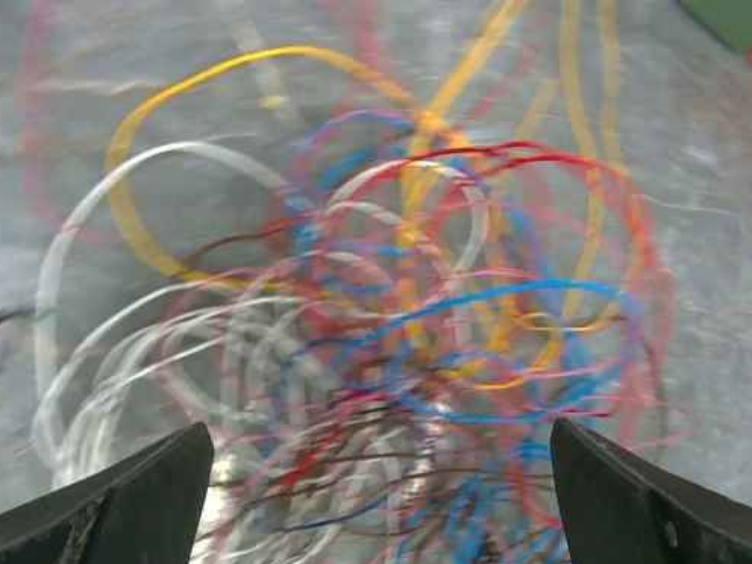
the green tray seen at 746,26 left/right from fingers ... right 206 millimeters
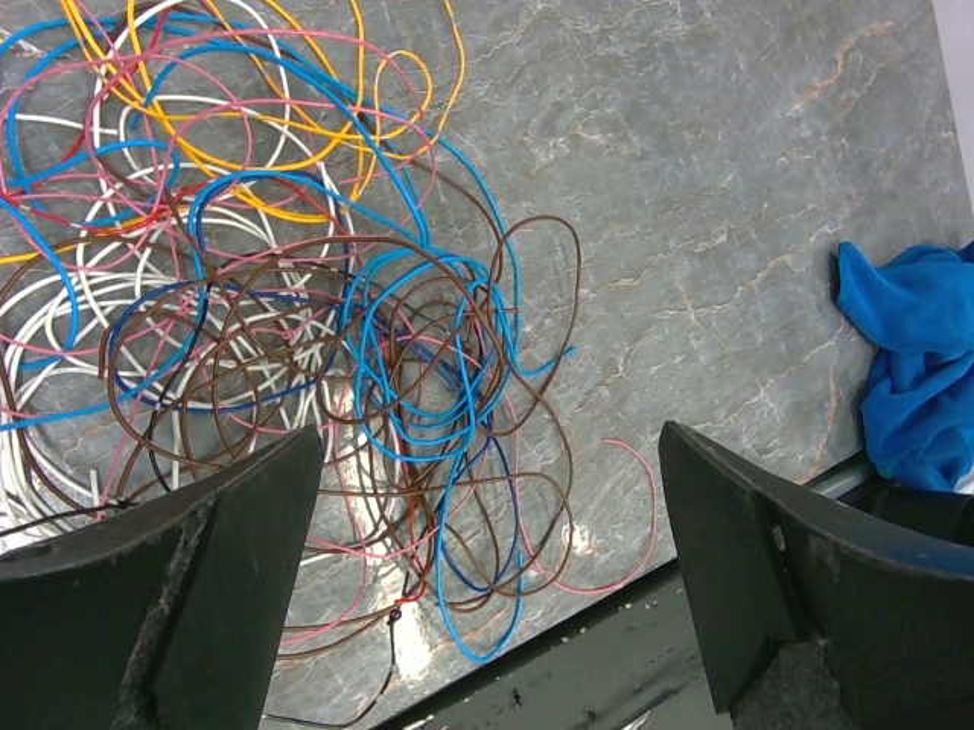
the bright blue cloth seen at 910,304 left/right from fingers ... right 312 millimeters
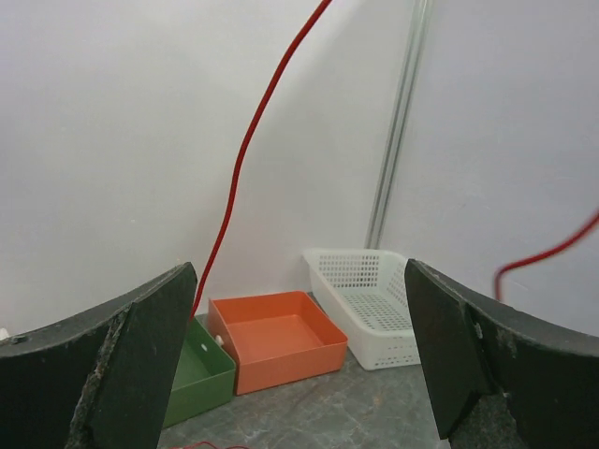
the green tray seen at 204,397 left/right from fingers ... left 134 millimeters
